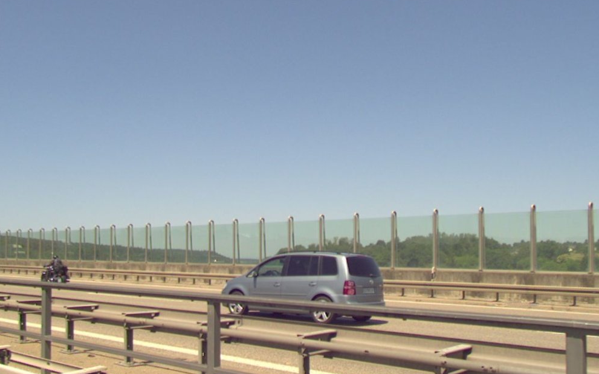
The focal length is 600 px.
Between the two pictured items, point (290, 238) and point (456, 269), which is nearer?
point (456, 269)

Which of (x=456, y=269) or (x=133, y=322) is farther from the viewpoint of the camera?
(x=456, y=269)

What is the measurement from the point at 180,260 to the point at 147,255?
3457mm

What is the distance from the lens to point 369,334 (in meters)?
12.1

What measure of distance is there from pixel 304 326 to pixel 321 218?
1620 centimetres

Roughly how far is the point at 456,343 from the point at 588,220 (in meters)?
13.5

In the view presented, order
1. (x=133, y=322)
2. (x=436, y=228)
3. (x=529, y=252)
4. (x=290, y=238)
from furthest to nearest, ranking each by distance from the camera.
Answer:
(x=290, y=238), (x=436, y=228), (x=529, y=252), (x=133, y=322)

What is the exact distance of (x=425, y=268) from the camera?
39.3 ft

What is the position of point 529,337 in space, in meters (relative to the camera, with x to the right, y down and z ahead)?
(4.66, 2.98, 12.28)

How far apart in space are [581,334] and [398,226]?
45.2ft

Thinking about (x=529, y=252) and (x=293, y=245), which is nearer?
(x=529, y=252)

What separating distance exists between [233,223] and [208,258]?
9.15 feet

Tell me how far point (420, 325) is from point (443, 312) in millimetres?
574

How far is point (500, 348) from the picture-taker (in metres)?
10.5

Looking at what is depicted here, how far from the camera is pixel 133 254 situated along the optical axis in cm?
3941

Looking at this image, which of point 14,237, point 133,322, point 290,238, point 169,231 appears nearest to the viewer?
point 133,322

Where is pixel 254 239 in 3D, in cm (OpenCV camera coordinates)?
(-240, 273, 3195)

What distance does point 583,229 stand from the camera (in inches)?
868

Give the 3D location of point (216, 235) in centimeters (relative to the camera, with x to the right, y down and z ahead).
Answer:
(-480, 274, 3417)

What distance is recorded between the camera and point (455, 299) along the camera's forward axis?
11.4 meters

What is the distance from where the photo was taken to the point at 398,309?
12065 millimetres

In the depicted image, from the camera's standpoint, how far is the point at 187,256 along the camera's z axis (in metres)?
35.4

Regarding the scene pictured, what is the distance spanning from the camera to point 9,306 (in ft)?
28.3
